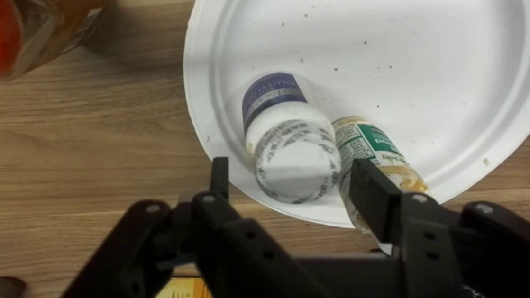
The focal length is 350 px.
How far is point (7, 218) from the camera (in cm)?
28.5
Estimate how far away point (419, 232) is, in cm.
9.6
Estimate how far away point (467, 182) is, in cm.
23.6
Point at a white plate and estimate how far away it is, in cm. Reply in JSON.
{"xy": [290, 12], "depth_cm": 20.8}
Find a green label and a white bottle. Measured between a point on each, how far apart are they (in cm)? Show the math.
Green label: pixel (381, 143), depth: about 20.2 cm
White bottle: pixel (290, 140), depth: about 15.6 cm
Difference across the image: about 6.1 cm
Depth difference = 20.2 - 15.6 = 4.6 cm
Straight-line distance = sqrt(difference across the image^2 + depth difference^2) = sqrt(6.1^2 + 4.6^2) = 7.6 cm
